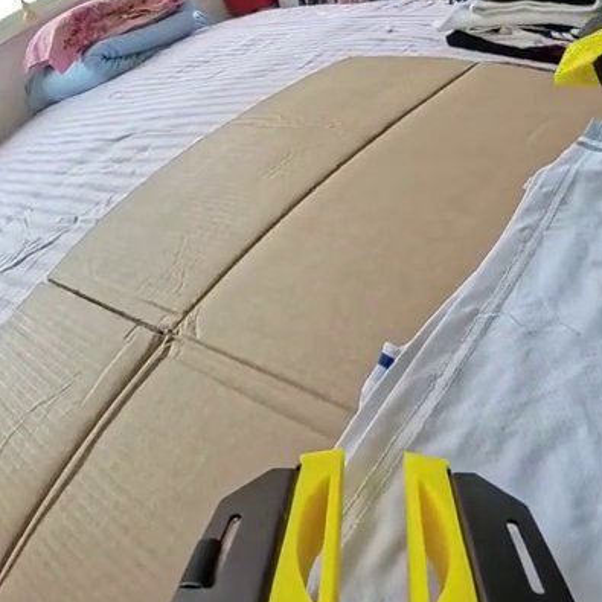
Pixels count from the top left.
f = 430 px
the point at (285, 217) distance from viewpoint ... 19.2 inches
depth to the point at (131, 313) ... 17.6 inches
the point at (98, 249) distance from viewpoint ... 22.5 inches
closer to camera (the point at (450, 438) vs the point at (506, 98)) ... The point at (450, 438)
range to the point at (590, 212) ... 14.8 inches
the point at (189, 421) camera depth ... 12.8 inches
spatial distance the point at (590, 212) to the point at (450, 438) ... 11.6 inches
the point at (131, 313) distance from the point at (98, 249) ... 7.1 inches
